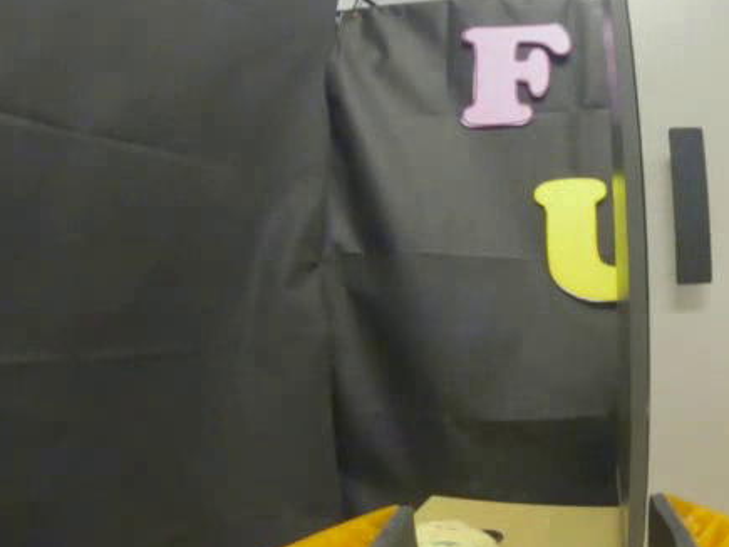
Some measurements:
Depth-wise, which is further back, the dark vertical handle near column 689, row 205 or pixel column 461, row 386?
pixel column 461, row 386
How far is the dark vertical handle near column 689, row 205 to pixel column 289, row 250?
1.05 m
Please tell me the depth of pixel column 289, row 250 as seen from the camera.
1.33 m
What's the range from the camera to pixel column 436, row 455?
1.32 m
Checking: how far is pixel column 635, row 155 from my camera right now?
0.43 m
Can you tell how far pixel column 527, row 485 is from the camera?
1.22 m
